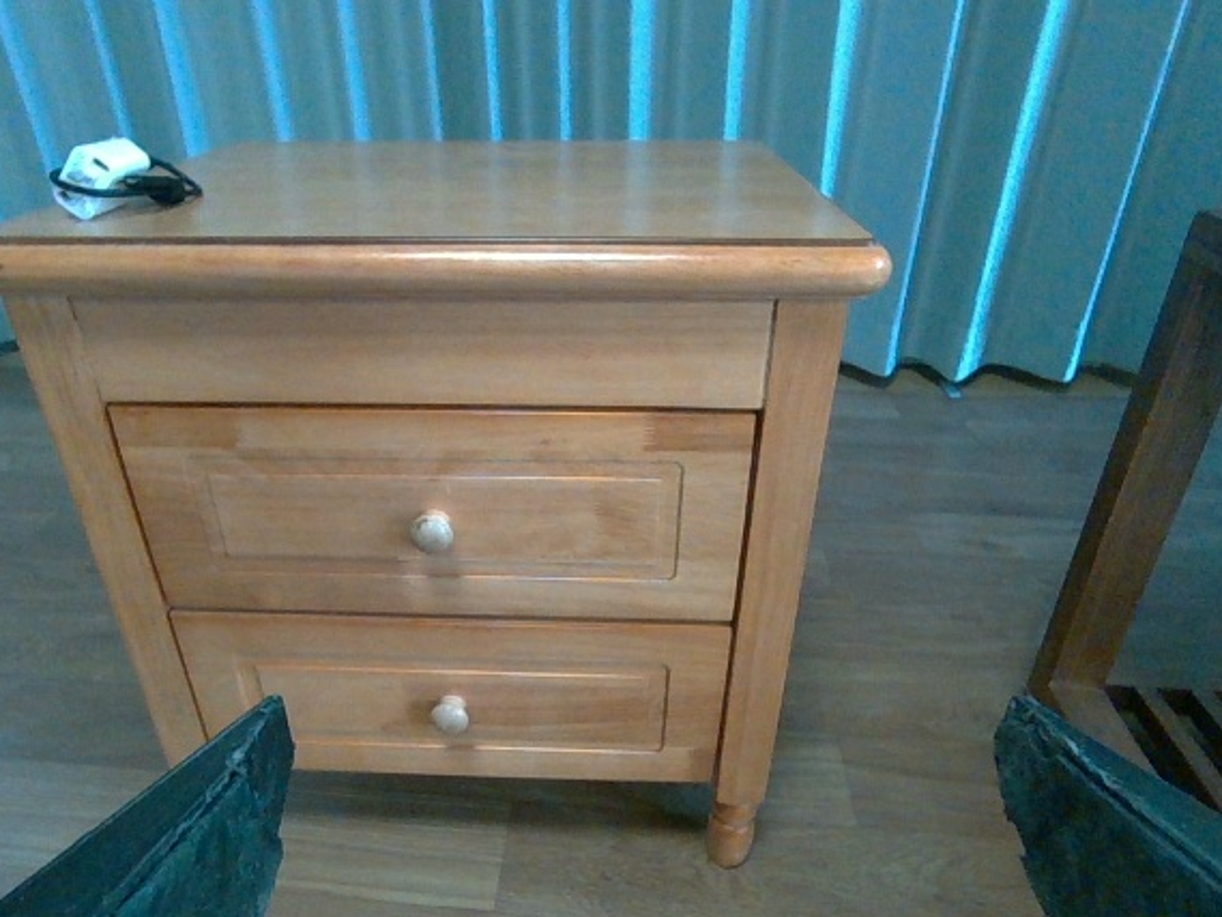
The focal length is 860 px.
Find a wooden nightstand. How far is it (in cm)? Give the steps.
Pixel: (439, 430)
Edge pixels: (28, 369), (810, 518)
Apparent span = √((810 - 28)² + (518 - 369)²) = 796 px
True span ≈ 45.1 cm
Distance from the camera = focal length × true span / apparent span = 860 × 45.1 / 796 = 48.7 cm
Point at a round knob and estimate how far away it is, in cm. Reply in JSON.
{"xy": [449, 714], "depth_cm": 57.5}
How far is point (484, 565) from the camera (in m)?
0.529
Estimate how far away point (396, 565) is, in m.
0.533
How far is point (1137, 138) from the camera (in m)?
1.236
